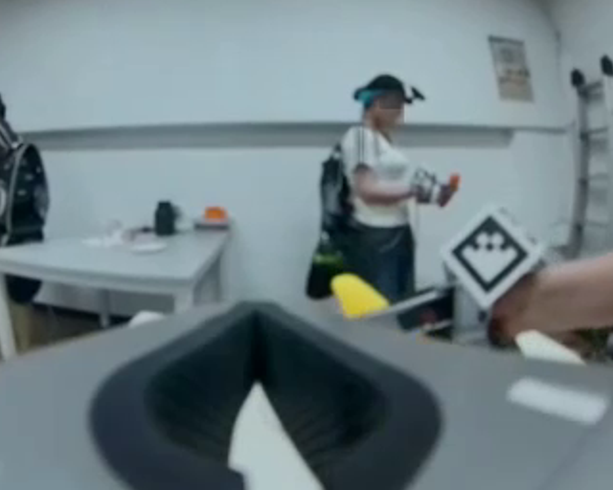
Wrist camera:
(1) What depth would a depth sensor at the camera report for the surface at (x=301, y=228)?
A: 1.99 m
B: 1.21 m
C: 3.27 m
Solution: A
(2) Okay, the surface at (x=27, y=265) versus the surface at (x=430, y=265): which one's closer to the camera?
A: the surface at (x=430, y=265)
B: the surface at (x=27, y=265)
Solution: B
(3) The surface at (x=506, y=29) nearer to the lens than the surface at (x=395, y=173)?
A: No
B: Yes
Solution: A
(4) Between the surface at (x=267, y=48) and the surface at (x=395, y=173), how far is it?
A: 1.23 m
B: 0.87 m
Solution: A
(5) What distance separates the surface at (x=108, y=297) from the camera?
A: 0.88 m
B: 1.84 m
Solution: B
